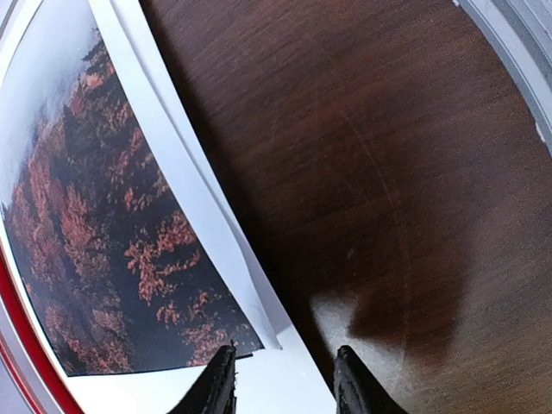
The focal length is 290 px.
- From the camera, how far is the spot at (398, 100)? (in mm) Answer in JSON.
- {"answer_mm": 84}
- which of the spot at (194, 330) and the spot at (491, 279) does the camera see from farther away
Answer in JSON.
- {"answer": "spot at (194, 330)"}
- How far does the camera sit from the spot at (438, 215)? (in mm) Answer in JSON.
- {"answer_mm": 84}
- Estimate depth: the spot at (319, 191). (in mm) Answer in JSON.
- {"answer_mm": 97}
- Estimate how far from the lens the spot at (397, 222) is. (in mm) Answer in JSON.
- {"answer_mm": 89}
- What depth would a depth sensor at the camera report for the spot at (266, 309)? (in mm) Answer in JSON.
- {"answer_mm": 107}
